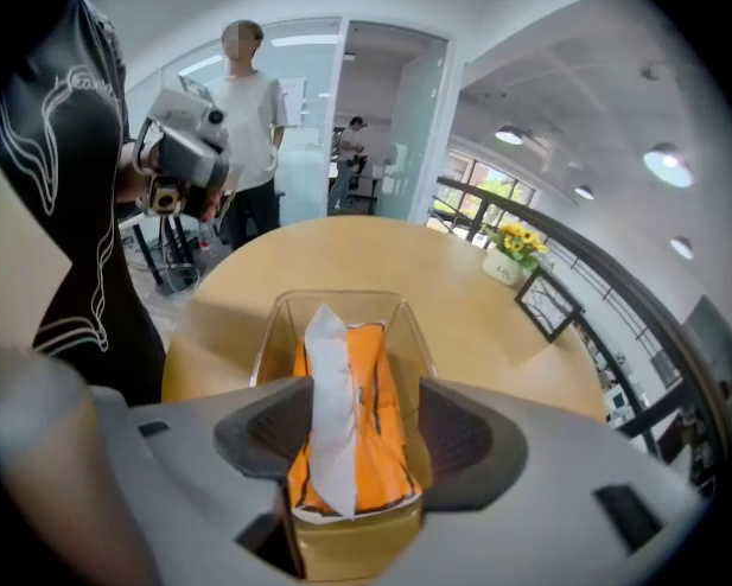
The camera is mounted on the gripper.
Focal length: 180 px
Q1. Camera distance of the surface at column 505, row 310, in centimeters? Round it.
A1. 35 cm

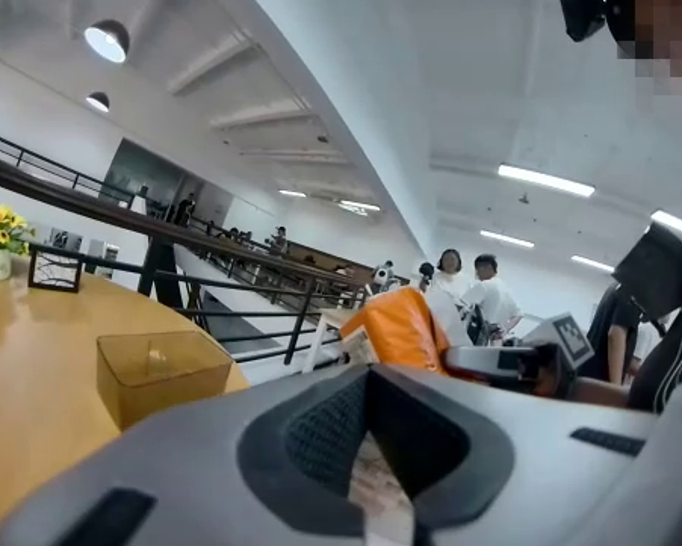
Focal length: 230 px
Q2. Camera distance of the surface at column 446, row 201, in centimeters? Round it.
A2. 407 cm

